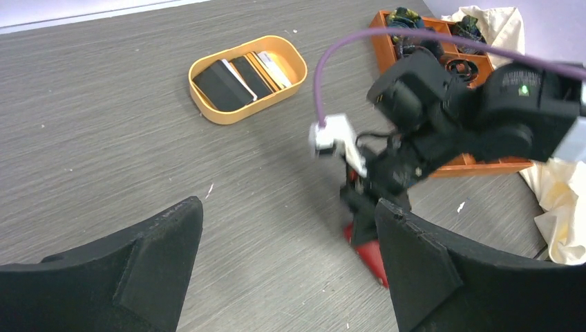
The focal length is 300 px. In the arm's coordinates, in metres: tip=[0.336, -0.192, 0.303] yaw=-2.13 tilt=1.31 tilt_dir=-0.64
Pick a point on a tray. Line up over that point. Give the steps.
Tray: pixel (273, 44)
Spot straight below the gripper: (230, 265)
Error right in the image ≈ 0.039 m
Error up in the image ≈ 0.360 m
Image right, in the arm's axes = (cos(yaw), sin(yaw)) = (cos(-2.13), sin(-2.13)) = (-0.531, -0.848)
Image up, in the arm's axes = (-sin(yaw), cos(yaw)) = (0.848, -0.531)
Move = error right · image right + error up · image up = 0.039 · (-0.531, -0.848) + 0.360 · (0.848, -0.531) = (0.285, -0.224) m
Target = tip + move = (0.336, -0.192) + (0.285, -0.224) = (0.621, -0.416) m
Distance to move = √(0.285² + (-0.224)²) = 0.362 m
Lined up to begin with (within 0.02 m)? 0.362 ≥ 0.02, so no
